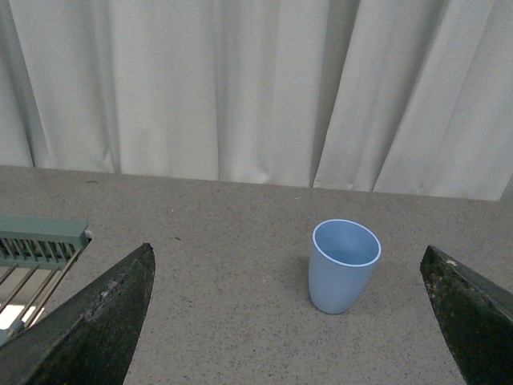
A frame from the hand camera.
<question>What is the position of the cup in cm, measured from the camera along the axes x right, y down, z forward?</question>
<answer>11.9, 6.7, 41.8</answer>
